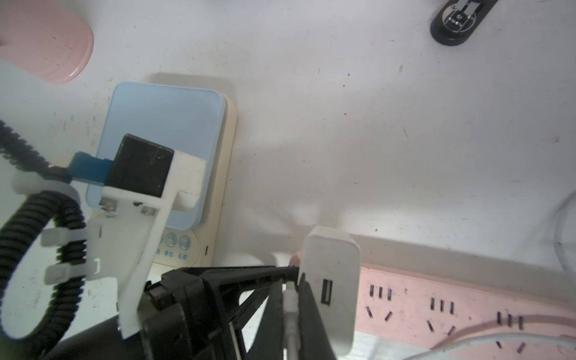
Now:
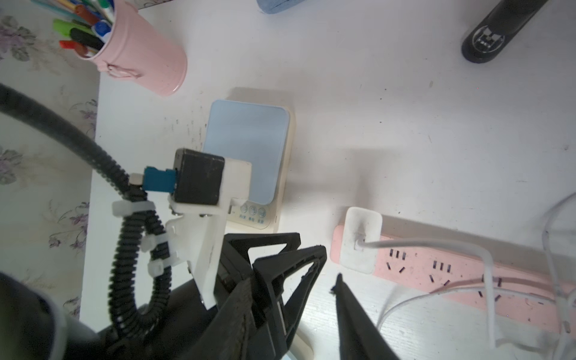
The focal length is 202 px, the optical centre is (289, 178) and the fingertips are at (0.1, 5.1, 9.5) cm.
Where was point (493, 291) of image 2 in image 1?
[514, 338]
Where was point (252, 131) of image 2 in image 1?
[171, 123]
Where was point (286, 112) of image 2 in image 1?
[221, 98]
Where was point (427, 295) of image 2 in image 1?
[427, 354]
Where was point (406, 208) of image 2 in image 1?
[385, 224]
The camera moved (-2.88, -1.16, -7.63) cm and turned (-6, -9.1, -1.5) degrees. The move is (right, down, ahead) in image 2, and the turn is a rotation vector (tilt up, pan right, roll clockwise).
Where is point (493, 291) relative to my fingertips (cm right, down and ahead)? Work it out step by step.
Same point in image 1: (514, 338)
Lens distortion: small
Without the rotation = (514, 338) rotated by (6, 9.1, 1.5) degrees = (571, 342)
Parallax in x = 571 − 493 = 78 px
Pixels from centre = 571 − 289 = 282 px
Depth = (focal length × move right − pixels from centre × move ahead) ÷ parallax = (202 × (-2.88) − 282 × (-7.63)) ÷ 78 = (-581.76 − (-2151.66)) ÷ 78 = 1569.9 ÷ 78 = 20.1 cm
Right of the camera ≈ 20.4 cm
Down from the camera ≈ 10.5 cm
From the fingertips = (right, down, depth) − fingertips = (20.4, 10.5, 20.1) − (0.1, 5.1, 9.5) = (20.3, 5.4, 10.6) cm
Is that point where the fingertips would close? no
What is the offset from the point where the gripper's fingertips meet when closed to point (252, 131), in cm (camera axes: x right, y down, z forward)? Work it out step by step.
Same point in image 1: (171, 123)
Lens distortion: small
Without the rotation = (171, 123) rotated by (6, 9.1, 1.5) degrees = (209, 102)
Parallax in x = 209 − 252 = -43 px
Pixels from centre = 209 − 289 = -80 px
Depth = (focal length × move right − pixels from centre × move ahead) ÷ parallax = (202 × (-2.88) − (-80) × (-7.63)) ÷ (-43) = (-581.76 − 610.4) ÷ (-43) = -1192.16 ÷ (-43) = 27.7 cm
Right of the camera ≈ -5.2 cm
Down from the camera ≈ -6.1 cm
From the fingertips = (right, down, depth) − fingertips = (-5.2, -6.1, 27.7) − (0.1, 5.1, 9.5) = (-5.3, -11.2, 18.2) cm
Is that point where the fingertips would close? no
